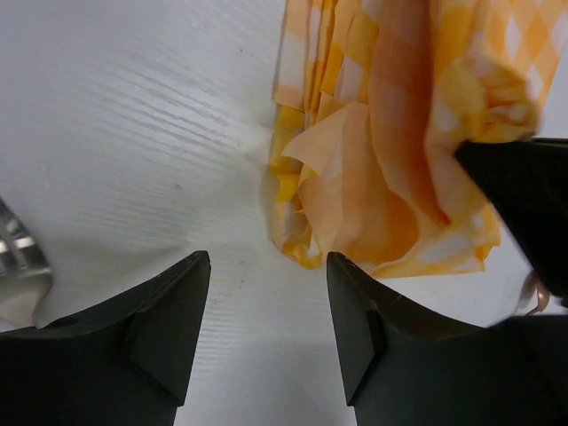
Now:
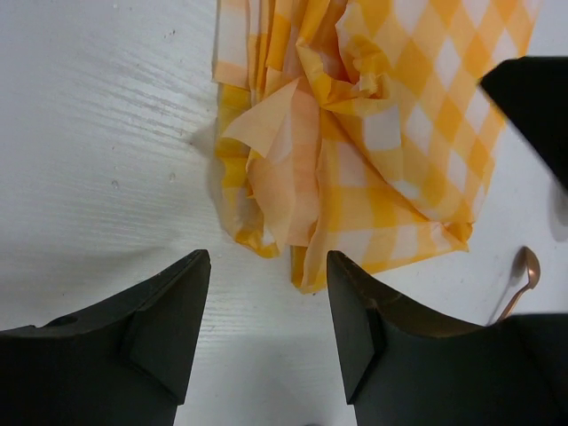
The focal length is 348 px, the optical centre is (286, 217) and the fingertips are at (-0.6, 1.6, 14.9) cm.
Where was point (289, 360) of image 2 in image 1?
[316, 365]
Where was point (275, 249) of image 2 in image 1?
[318, 261]
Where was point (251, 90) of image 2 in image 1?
[305, 111]
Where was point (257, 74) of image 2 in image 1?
[312, 98]
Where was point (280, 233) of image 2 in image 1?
[325, 247]
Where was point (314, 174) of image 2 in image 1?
[360, 194]
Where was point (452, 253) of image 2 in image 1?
[469, 271]
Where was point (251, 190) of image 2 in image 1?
[300, 205]
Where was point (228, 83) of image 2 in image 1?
[286, 105]
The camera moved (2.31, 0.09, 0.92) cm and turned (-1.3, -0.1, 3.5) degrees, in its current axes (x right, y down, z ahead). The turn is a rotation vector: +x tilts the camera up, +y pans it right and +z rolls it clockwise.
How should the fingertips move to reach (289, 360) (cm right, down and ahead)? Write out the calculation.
In image 1: (316, 365)
Lens distortion: small
Corrected for the turn = (316, 365) rotated by (1.3, 0.1, -3.5) degrees = (325, 354)
Shift in x = 325 - 289 = 36 px
Pixels from centre = 325 - 286 = 39 px
Depth = (focal length * move right - pixels from centre * move ahead) / shift = (348 * 2.31 - 39 * 0.92) / 36 = (803.88 - 35.88) / 36 = 768 / 36 = 21.3 cm
Right of the camera = (x - centre x) * depth / focal length = (289 - 286) * 21.3 / 348 = 0.2 cm
Down from the camera = (y - centre y) * depth / focal length = (360 - 217) * 21.3 / 348 = 8.8 cm
Offset = (right, down, depth) - fingertips = (0.2, 8.8, 21.3) - (-0.6, 1.6, 14.9) = (0.8, 7.2, 6.4) cm
Between the fingers? no
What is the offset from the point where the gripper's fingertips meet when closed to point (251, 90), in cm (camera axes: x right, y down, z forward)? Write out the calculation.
In image 1: (305, 111)
Lens distortion: small
Corrected for the turn = (305, 111) rotated by (1.3, 0.1, -3.5) degrees = (299, 101)
Shift in x = 299 - 251 = 48 px
Pixels from centre = 299 - 286 = 13 px
Depth = (focal length * move right - pixels from centre * move ahead) / shift = (348 * 2.31 - 13 * 0.92) / 48 = (803.88 - 11.96) / 48 = 791.92 / 48 = 16.5 cm
Right of the camera = (x - centre x) * depth / focal length = (251 - 286) * 16.5 / 348 = -1.7 cm
Down from the camera = (y - centre y) * depth / focal length = (90 - 217) * 16.5 / 348 = -6.0 cm
Offset = (right, down, depth) - fingertips = (-1.7, -6.0, 16.5) - (-0.6, 1.6, 14.9) = (-1.1, -7.6, 1.6) cm
Between the fingers? no
